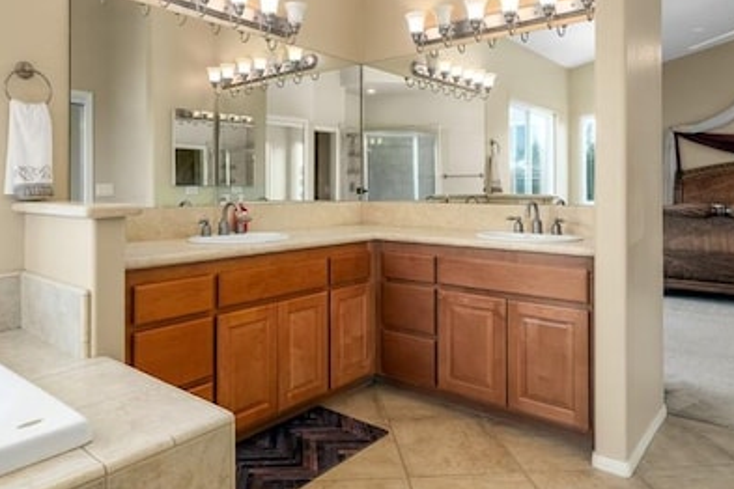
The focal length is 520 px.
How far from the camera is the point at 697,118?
23.1 feet

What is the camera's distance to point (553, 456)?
7.61ft

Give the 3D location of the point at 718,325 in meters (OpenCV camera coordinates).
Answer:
(2.78, 0.62, 4.31)

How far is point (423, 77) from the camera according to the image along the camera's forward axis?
3.27 meters

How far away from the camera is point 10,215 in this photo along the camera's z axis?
1950 millimetres

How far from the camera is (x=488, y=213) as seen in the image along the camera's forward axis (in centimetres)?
309

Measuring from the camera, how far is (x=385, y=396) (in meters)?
2.92

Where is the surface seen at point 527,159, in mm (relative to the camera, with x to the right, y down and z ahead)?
(910, -493, 2961)

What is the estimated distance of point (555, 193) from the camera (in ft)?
9.45

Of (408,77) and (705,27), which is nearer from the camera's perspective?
(408,77)

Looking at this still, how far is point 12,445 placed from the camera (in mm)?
1026

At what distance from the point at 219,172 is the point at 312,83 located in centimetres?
92

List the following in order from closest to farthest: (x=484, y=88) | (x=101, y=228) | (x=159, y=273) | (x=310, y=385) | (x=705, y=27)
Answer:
(x=101, y=228) → (x=159, y=273) → (x=310, y=385) → (x=484, y=88) → (x=705, y=27)

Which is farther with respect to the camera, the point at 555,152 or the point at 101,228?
the point at 555,152

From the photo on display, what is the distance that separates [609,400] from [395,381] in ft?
3.69

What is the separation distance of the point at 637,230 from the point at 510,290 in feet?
1.92

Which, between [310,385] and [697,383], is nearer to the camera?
[310,385]

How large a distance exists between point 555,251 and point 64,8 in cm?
228

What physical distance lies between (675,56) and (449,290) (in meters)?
6.23

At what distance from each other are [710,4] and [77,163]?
6.03m

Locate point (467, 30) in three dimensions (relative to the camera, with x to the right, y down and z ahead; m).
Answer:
(0.60, -1.28, 3.01)

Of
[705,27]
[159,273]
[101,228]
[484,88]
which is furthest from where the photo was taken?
[705,27]

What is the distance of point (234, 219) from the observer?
9.14ft
